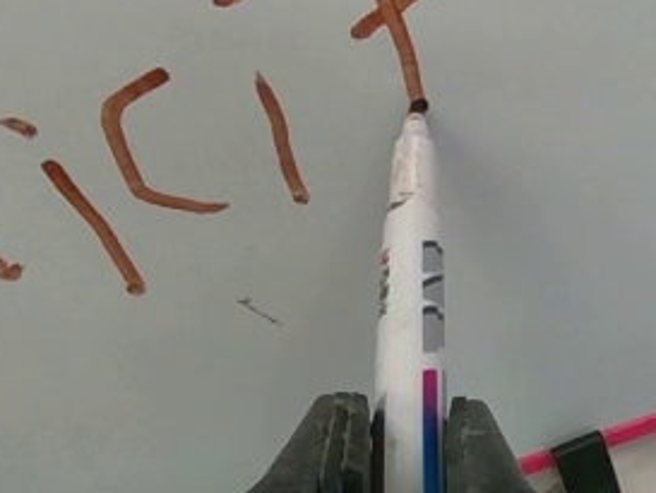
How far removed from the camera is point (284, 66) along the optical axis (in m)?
0.193

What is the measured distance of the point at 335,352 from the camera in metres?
0.226

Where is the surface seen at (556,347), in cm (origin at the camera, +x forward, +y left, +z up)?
(23.0, -5.2, -2.3)

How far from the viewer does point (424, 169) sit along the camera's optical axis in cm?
18.1

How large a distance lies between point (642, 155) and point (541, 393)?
62mm

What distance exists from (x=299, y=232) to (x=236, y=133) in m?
0.024

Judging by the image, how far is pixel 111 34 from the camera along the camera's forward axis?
0.618 ft

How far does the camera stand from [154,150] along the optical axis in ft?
0.657

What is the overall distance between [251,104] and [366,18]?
0.027 metres

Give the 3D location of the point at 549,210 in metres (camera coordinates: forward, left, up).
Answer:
(0.212, -0.046, 0.007)

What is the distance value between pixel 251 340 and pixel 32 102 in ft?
0.214

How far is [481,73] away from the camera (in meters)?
0.196

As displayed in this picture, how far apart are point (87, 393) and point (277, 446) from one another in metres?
0.043

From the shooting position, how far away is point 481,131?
0.662 feet

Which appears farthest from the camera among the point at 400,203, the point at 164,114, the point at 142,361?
the point at 142,361

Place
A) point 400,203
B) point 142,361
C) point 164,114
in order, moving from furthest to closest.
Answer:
point 142,361
point 164,114
point 400,203

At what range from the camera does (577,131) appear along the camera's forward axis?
203mm

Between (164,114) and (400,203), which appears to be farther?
(164,114)

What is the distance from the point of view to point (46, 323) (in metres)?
0.217

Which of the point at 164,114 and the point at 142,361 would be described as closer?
the point at 164,114

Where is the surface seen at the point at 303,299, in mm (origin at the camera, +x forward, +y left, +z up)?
(219, 4, -11)

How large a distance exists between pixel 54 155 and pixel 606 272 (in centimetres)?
11.4
